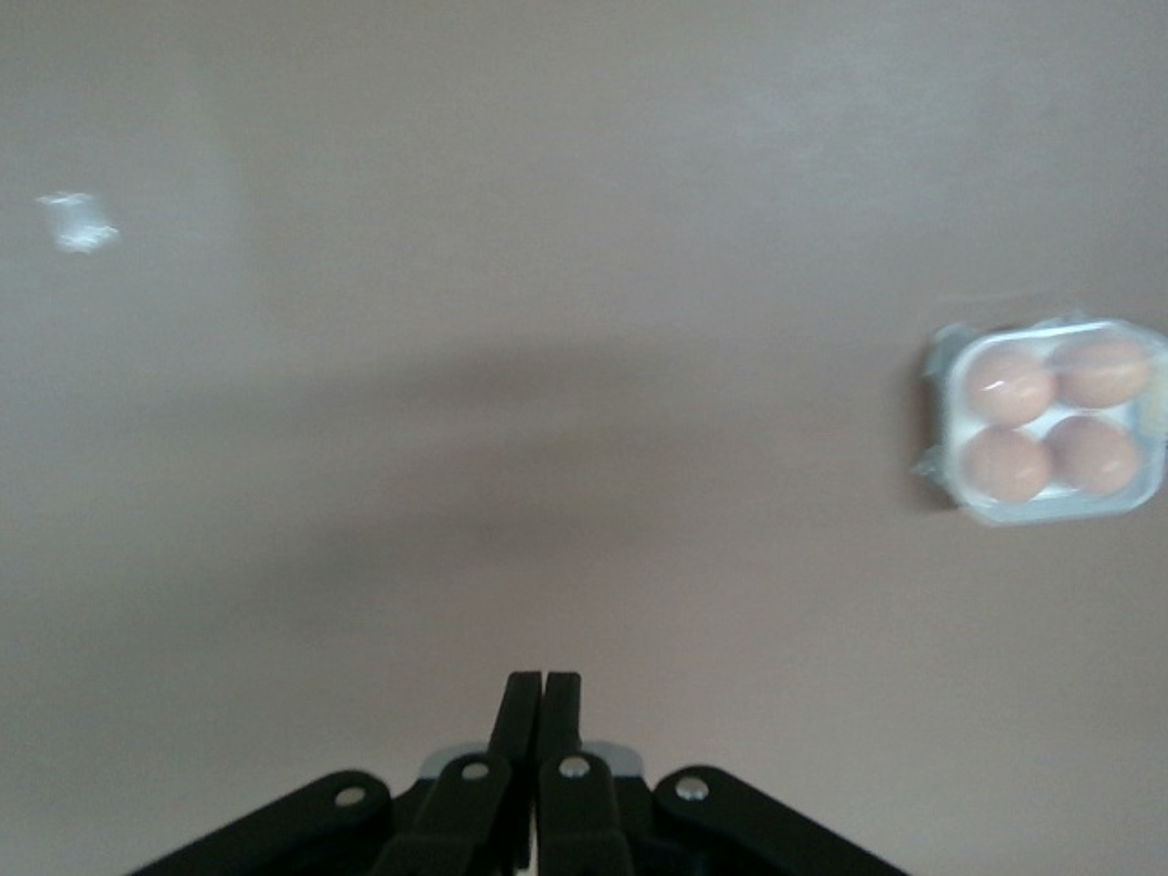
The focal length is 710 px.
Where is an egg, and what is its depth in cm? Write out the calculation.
Position in the image: (1008, 466)
Endpoints: (991, 496), (1022, 433)
Size in the image = sqrt((1022 - 991)^2 + (496 - 433)^2) = 70 px
Physical size: about 3.8 cm
Depth = focal length * physical size / size in the image = 710 * 3.8 / 70 = 38.5 cm
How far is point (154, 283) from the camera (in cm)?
41.5
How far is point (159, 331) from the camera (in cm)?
42.2
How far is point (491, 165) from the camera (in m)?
0.391
